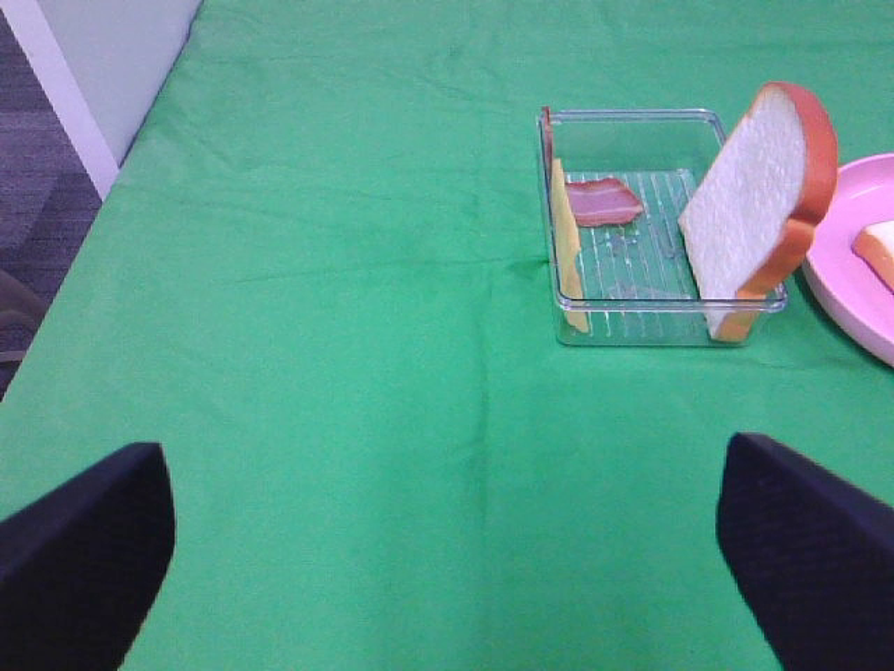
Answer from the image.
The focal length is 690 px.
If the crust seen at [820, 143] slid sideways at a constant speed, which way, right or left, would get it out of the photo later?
left
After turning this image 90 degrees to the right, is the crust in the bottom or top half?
bottom
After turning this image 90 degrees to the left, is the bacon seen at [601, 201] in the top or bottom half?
top
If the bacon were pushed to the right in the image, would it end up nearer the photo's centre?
no
